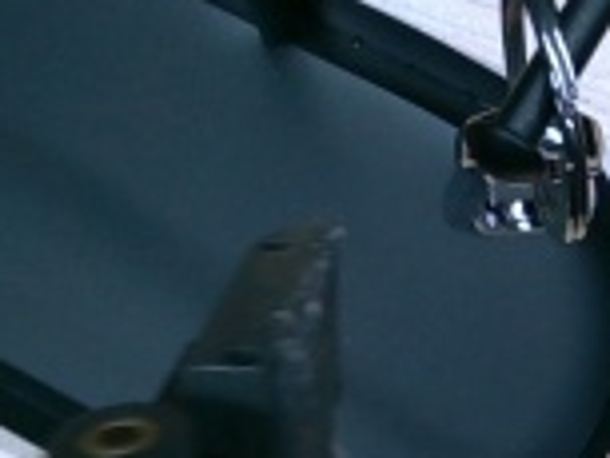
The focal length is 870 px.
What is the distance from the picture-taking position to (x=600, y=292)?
261 mm

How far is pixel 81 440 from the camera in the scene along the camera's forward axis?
75 millimetres

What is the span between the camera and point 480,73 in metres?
0.272

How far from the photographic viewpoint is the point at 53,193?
294 millimetres

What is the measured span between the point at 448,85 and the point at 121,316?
12.7cm

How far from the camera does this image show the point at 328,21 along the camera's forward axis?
11.17 inches

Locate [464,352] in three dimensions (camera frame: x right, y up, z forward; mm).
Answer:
(50, -39, 265)

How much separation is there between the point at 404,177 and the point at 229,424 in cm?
20.7

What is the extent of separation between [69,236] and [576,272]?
6.37 inches

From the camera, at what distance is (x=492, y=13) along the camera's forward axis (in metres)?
0.283

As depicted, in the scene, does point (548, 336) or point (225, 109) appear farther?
point (225, 109)

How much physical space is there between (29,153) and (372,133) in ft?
0.367

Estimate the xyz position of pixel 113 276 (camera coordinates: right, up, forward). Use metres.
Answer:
(-0.059, -0.016, 0.287)

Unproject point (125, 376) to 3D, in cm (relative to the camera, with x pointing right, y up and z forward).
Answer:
(-5.5, -4.6, 28.0)

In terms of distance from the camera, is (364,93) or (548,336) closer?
(548,336)

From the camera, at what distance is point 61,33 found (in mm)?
303

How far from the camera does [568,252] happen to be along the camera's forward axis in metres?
0.265

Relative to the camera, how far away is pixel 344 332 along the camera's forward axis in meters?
0.272

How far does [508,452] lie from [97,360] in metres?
0.131

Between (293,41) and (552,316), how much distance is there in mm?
122

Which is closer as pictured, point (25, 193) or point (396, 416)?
point (396, 416)
